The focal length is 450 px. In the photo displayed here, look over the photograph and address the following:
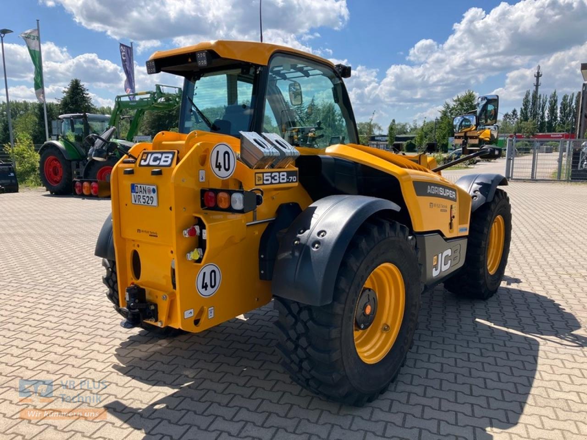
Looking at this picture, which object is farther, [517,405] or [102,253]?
[102,253]

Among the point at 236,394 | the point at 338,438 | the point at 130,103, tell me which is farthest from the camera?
the point at 130,103

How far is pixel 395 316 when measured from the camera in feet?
10.7

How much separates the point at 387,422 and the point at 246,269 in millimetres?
1288

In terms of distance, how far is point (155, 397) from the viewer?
3061 mm

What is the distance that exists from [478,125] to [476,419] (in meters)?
6.60

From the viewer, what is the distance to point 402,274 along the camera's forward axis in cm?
317

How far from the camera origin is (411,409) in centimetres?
289

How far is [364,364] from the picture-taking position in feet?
9.46

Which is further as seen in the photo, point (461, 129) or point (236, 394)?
point (461, 129)

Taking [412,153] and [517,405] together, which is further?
[412,153]

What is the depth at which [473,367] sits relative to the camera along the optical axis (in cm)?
345

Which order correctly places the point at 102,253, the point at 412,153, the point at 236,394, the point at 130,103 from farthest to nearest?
the point at 130,103 > the point at 412,153 > the point at 102,253 > the point at 236,394

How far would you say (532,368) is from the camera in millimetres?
3418

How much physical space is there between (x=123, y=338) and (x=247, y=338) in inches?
43.9

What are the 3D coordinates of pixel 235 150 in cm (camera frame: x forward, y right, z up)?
(298, -38, 46)

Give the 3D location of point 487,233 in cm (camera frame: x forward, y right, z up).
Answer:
(476, 203, -14)

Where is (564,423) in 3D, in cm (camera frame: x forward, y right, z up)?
(272, 163, -122)

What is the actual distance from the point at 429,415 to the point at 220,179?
195 cm

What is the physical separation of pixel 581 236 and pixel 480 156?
17.8 feet

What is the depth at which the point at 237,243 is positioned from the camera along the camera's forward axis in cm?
288

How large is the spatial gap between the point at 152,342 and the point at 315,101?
8.18 feet

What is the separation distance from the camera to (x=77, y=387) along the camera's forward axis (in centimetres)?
320
